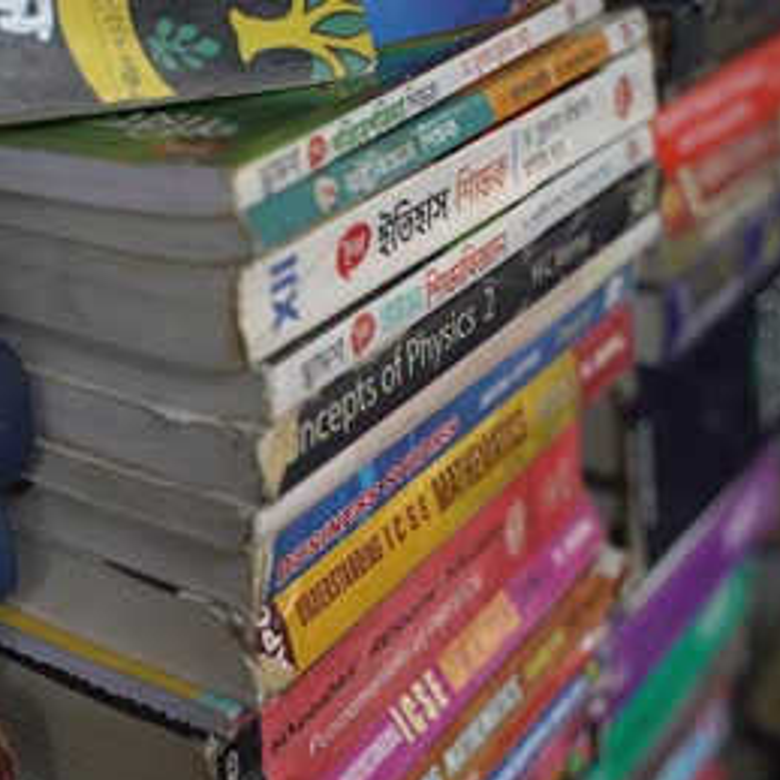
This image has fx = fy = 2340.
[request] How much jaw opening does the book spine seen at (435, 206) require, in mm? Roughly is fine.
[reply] 31 millimetres
